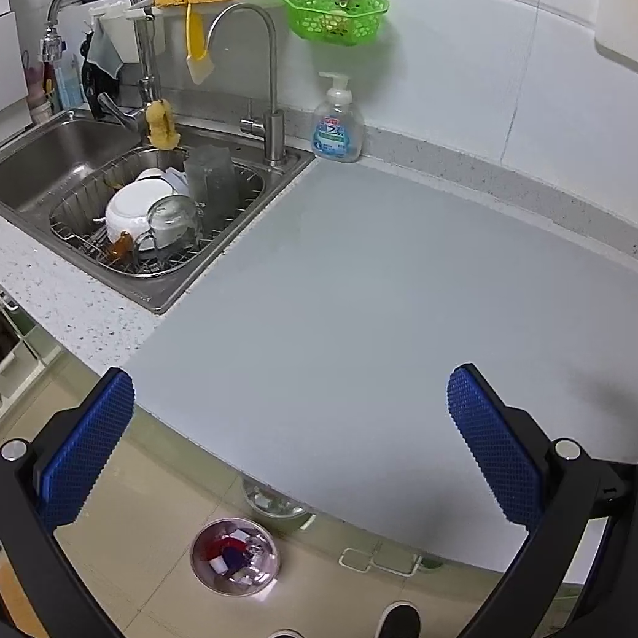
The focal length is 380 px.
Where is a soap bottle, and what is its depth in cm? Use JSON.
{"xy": [338, 122], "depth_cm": 57.7}
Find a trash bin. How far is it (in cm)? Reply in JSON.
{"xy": [234, 555], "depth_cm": 77.0}
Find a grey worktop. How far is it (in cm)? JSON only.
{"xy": [350, 309], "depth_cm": 40.2}
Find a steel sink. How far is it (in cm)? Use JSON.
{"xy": [65, 156], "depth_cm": 87.7}
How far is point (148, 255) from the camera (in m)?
0.526
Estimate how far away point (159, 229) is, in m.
0.514
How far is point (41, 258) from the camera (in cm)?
45.7
